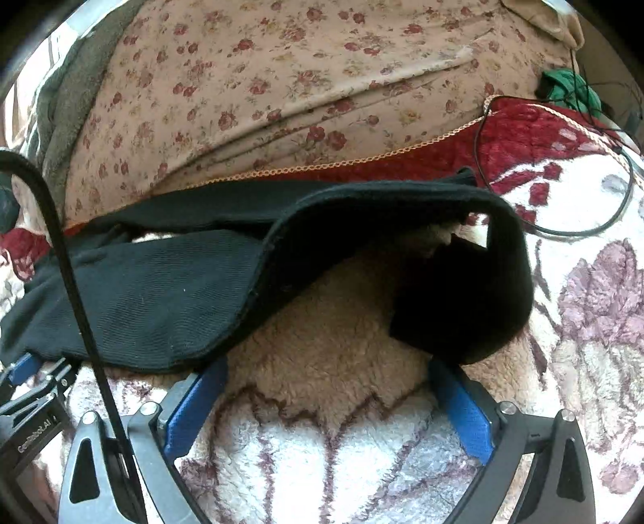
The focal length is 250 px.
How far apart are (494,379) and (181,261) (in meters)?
0.199

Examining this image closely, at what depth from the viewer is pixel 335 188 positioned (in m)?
0.061

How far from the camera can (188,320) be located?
10.5 cm

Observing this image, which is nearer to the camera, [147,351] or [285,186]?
[147,351]

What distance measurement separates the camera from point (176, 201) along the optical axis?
0.748 feet

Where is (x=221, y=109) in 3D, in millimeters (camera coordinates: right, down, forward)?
(-135, -233, 246)

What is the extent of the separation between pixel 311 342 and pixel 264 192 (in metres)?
0.153

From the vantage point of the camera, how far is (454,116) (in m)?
0.234

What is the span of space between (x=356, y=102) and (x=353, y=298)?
0.253 m

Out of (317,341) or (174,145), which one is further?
(174,145)

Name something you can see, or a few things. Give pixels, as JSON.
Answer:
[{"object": "thin black cable", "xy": [567, 233]}]

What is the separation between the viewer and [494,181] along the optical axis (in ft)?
0.624

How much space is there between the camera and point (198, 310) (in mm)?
111

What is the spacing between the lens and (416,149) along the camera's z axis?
25.8 cm

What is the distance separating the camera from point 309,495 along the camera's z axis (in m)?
0.070

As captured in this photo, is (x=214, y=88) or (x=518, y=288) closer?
(x=518, y=288)

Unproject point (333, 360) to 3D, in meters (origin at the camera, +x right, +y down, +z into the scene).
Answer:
(0.004, 0.034, 0.111)

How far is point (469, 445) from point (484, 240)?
0.170 metres
